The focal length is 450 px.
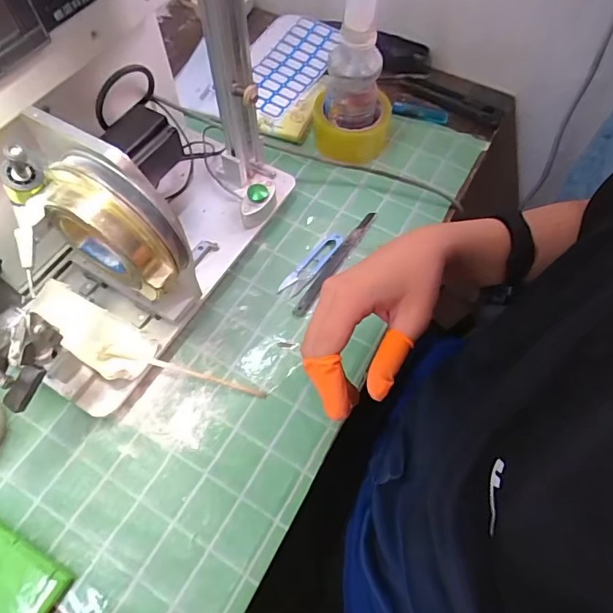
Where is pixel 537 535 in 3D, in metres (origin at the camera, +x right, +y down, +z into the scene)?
(0.116, 0.115, 0.228)

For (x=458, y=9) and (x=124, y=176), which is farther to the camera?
(x=458, y=9)

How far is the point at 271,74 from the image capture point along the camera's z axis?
0.64 metres

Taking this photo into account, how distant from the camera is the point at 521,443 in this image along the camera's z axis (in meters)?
0.28

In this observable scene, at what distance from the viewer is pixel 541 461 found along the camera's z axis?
0.825 feet

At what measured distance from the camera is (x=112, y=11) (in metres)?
0.38

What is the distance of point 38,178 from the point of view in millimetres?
337

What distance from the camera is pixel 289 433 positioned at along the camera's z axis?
43.5cm

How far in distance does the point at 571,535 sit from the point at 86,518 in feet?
1.23

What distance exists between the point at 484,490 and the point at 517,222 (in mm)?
250

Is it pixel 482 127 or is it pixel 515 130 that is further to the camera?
pixel 515 130

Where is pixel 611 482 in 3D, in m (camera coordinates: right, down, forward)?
(0.140, 0.081, 0.207)

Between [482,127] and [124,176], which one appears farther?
[482,127]

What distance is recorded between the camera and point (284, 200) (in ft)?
1.82

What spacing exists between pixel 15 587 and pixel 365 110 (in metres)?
0.59

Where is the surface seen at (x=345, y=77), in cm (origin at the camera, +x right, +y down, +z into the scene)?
(4.4, -26.0, 51.3)

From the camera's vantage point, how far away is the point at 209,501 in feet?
1.32

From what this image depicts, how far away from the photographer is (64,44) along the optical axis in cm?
36.3

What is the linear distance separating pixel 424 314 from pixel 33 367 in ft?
1.00

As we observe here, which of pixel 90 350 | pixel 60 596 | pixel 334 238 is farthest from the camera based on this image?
pixel 334 238

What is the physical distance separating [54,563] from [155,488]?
93mm

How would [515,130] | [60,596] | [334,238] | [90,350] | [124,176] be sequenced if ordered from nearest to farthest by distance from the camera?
[124,176], [60,596], [90,350], [334,238], [515,130]

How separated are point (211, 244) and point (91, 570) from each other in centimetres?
32.4
